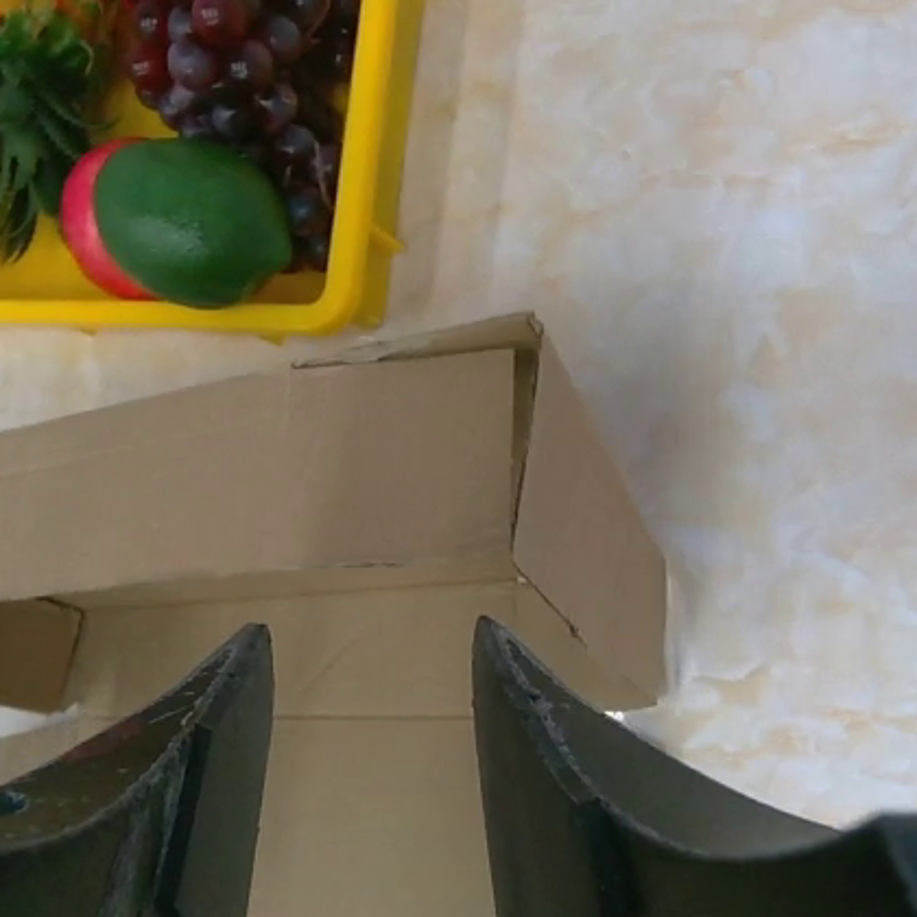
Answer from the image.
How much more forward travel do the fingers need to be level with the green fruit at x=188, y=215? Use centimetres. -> 21.8 cm
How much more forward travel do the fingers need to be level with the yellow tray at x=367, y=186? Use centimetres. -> 24.8 cm
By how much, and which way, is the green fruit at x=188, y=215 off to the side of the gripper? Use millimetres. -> 74 mm left
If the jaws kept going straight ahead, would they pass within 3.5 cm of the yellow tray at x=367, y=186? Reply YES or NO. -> NO
